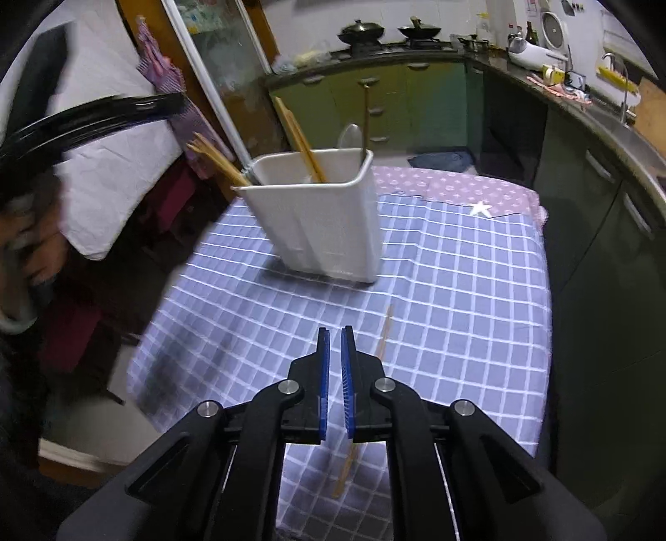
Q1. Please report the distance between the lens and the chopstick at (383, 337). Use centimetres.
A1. 28.5 centimetres

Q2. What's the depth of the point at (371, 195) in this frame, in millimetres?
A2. 243 millimetres

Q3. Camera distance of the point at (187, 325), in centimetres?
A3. 37.5 centimetres

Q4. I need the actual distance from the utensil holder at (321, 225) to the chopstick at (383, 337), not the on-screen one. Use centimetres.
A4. 14.4 centimetres

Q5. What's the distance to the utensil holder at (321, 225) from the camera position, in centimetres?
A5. 25.8 centimetres

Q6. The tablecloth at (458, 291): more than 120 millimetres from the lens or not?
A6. yes

